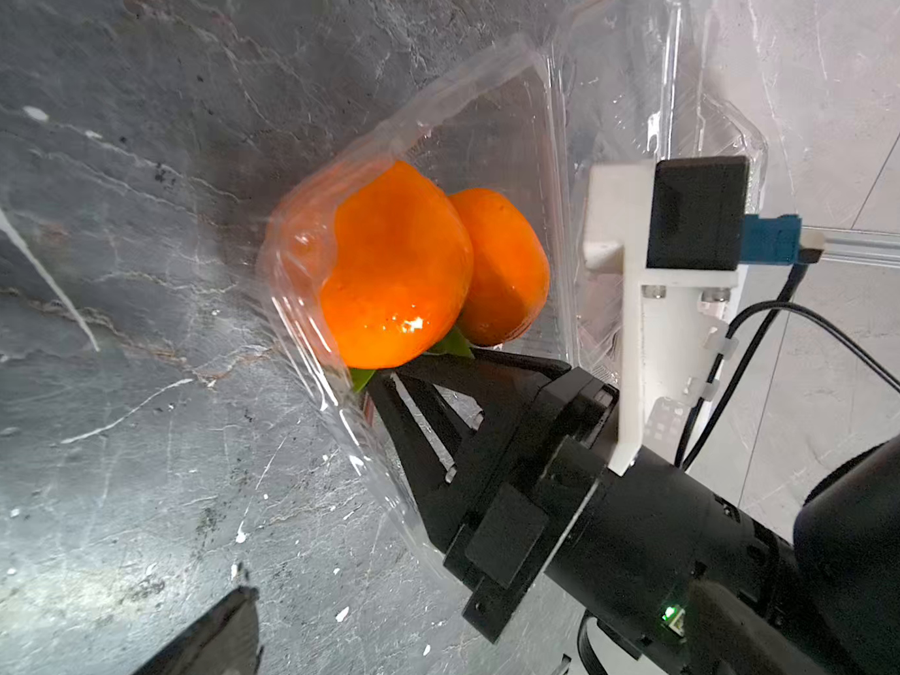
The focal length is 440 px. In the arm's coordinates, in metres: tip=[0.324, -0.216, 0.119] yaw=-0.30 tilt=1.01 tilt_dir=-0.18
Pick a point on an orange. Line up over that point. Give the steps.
Orange: pixel (398, 283)
Going straight down, the gripper lands at: (216, 467)
Error right in the image: about 0.033 m
Error up in the image: about 0.058 m
Image right, in the arm's axes = (cos(yaw), sin(yaw)) = (cos(-0.30), sin(-0.30)) = (0.955, -0.296)
Image up, in the arm's axes = (-sin(yaw), cos(yaw)) = (0.296, 0.955)
Move = error right * image right + error up * image up = 0.033 * (0.955, -0.296) + 0.058 * (0.296, 0.955) = (0.049, 0.046) m
Target = tip + move = (0.324, -0.216) + (0.049, 0.046) = (0.373, -0.170) m
Distance to move = sqrt(0.049^2 + 0.046^2) = 0.067 m
Lined up to begin with (within 0.02 m)? 0.067 >= 0.02, so no
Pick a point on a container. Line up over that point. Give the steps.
Container: pixel (603, 65)
Going straight down, the gripper lands at: (216, 467)
Error right in the image: about 0.312 m
Error up in the image: about 0.160 m
Image right, in the arm's axes = (cos(yaw), sin(yaw)) = (cos(-0.30), sin(-0.30)) = (0.955, -0.296)
Image up, in the arm's axes = (-sin(yaw), cos(yaw)) = (0.296, 0.955)
Move = error right * image right + error up * image up = 0.312 * (0.955, -0.296) + 0.160 * (0.296, 0.955) = (0.345, 0.060) m
Target = tip + move = (0.324, -0.216) + (0.345, 0.060) = (0.669, -0.156) m
Distance to move = sqrt(0.345^2 + 0.060^2) = 0.350 m
Lined up to begin with (within 0.02 m)? 0.350 >= 0.02, so no
